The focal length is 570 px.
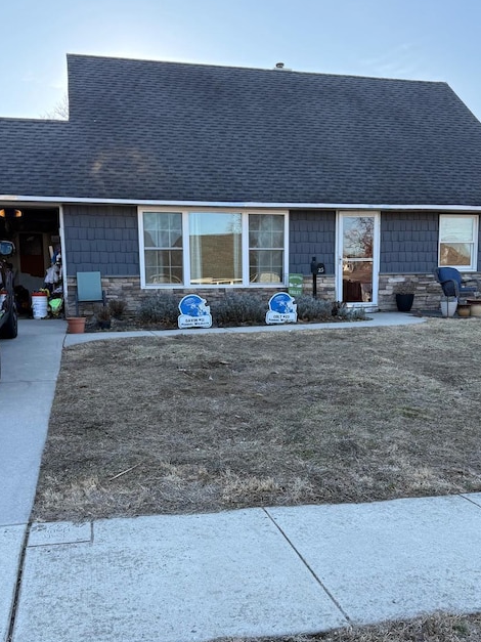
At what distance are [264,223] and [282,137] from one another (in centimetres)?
269

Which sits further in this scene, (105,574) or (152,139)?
(152,139)

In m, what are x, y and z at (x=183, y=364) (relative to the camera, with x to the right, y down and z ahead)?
(-0.71, 0.54, 7.12)

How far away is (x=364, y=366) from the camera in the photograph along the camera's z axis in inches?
280

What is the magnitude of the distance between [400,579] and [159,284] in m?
10.7

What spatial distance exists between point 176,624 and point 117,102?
13878 millimetres

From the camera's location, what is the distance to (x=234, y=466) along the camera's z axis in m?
3.84

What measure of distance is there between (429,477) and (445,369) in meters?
3.60

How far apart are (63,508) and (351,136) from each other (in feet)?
44.9

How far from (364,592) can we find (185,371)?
456 centimetres

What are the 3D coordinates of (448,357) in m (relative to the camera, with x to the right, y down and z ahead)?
(2.83, 0.51, 7.72)

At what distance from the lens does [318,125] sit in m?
15.1

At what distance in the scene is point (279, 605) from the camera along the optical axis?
225 centimetres

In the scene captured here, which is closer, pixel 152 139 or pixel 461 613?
pixel 461 613

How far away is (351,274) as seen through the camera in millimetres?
13853

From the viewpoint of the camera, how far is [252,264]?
43.2 ft

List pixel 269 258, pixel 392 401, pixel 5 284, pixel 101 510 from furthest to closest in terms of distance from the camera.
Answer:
pixel 269 258 → pixel 5 284 → pixel 392 401 → pixel 101 510

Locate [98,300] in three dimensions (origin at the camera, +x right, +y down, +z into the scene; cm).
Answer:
(-296, -42, 1196)

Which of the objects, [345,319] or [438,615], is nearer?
[438,615]

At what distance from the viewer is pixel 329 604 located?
2266 mm

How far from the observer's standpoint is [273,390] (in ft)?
19.4

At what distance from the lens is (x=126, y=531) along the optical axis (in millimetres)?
2887

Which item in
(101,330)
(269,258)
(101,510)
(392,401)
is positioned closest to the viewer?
(101,510)
